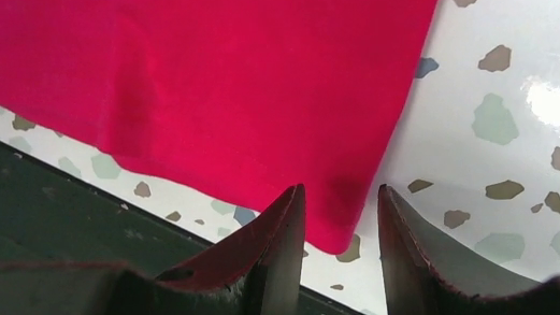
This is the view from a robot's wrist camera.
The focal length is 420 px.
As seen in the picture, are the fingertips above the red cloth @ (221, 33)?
No.
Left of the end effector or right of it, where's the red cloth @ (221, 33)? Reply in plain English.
Going by the photo, left.
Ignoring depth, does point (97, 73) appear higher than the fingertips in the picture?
Yes.
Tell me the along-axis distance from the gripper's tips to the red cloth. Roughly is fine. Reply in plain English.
Roughly 5 cm ahead of the tips.
